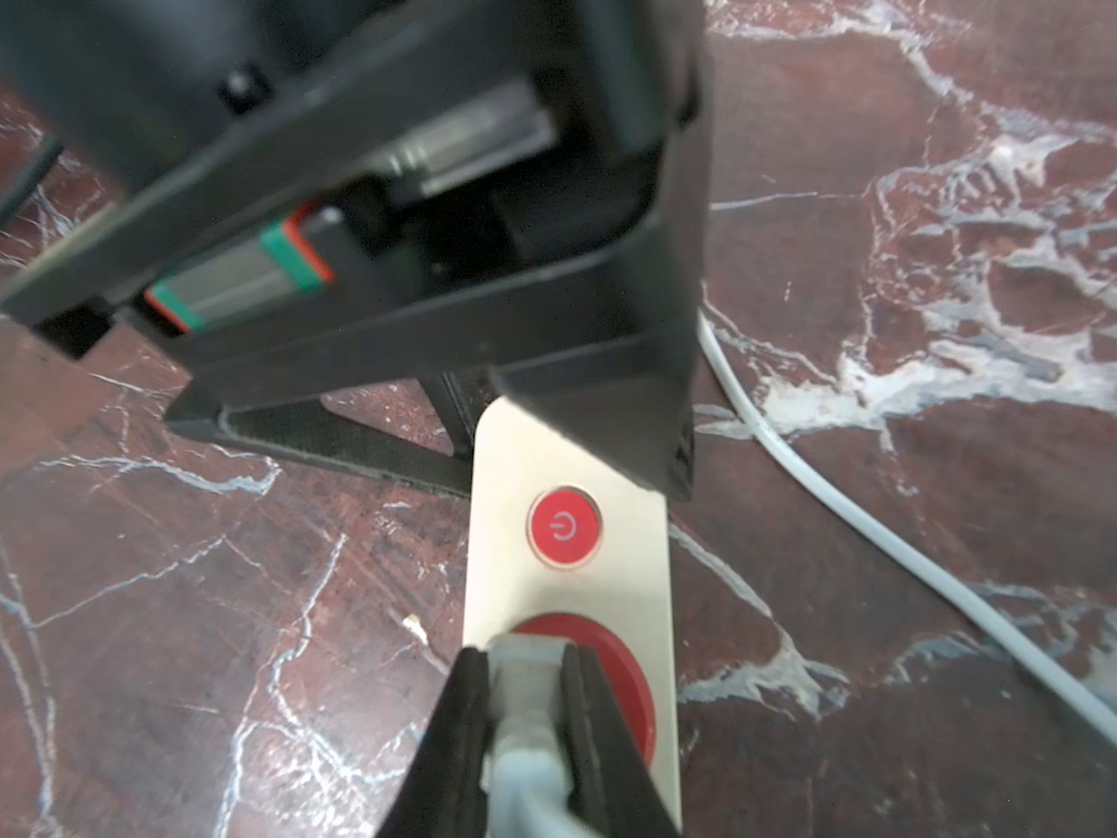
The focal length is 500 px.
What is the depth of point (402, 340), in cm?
5.5
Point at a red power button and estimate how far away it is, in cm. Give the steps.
Pixel: (564, 526)
Edge pixels: (530, 544), (598, 512)
Size in pixels = √((598 − 530)² + (544 − 512)²) = 75 px
Physical size ≈ 1.7 cm
Depth = focal length × physical size ÷ size in pixels = 500 × 1.7 ÷ 75 = 11.3 cm
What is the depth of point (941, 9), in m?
0.173
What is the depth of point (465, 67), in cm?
3.5
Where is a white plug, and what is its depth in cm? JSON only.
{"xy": [522, 680], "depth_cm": 8.3}
